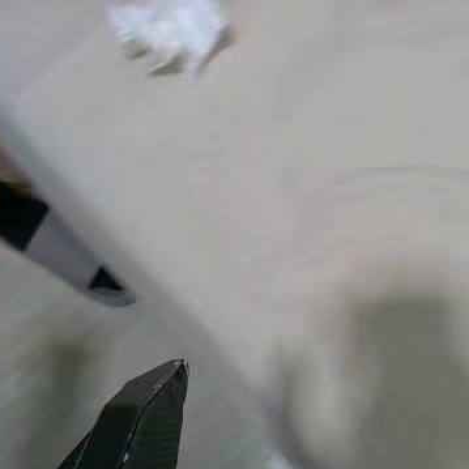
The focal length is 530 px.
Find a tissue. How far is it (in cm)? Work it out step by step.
Location: (170, 29)
Edges: (116, 38), (227, 38)
Span in the image = 227 - 116 = 111 px
Actual span ≈ 6.5 cm
Depth = focal length * actual span / span in the image = 530 * 6.5 / 111 = 31.0 cm
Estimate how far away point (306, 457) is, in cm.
22.3
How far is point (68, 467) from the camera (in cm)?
7.4
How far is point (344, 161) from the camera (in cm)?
26.1
